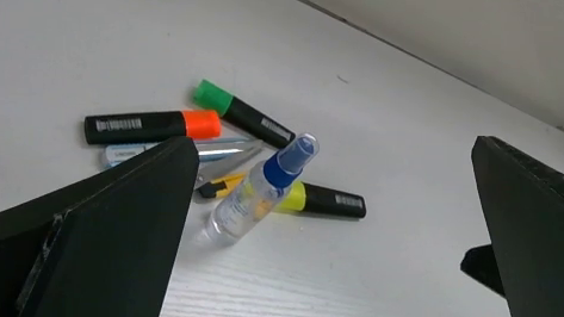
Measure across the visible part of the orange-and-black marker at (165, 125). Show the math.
Real size ≈ 10.5 cm
Edges: (85, 130), (220, 123)
Size in the image = √((220 − 85)² + (130 − 123)²) = 135 px
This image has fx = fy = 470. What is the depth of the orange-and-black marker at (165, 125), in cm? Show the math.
Depth = focal length × real size / size in the image = 470 × 10.5 / 135 = 36.6 cm
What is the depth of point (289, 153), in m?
0.30
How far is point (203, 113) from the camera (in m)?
0.41
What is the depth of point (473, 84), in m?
0.83
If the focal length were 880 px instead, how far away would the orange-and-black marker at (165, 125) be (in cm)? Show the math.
Depth = focal length × real size / size in the image = 880 × 10.5 / 135 = 68.4 cm
